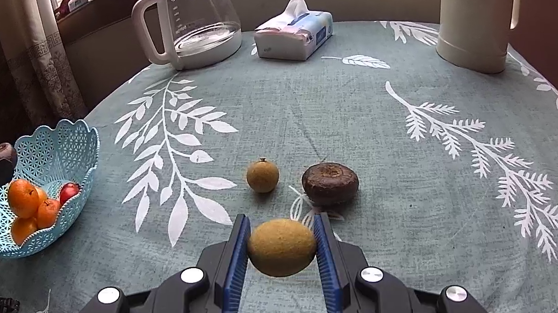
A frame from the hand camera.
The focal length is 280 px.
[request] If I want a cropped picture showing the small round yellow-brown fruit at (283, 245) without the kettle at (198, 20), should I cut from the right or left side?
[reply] Left.
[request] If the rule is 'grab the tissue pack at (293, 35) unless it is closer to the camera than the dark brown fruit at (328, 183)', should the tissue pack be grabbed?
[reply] Yes.
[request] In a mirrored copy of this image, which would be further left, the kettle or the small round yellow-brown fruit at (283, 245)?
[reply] The small round yellow-brown fruit.
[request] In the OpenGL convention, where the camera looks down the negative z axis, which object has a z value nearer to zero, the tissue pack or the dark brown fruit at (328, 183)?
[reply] The dark brown fruit.
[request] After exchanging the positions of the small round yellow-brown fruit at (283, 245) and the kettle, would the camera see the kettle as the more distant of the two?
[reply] No.
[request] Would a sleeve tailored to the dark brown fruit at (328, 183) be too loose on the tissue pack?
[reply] No.
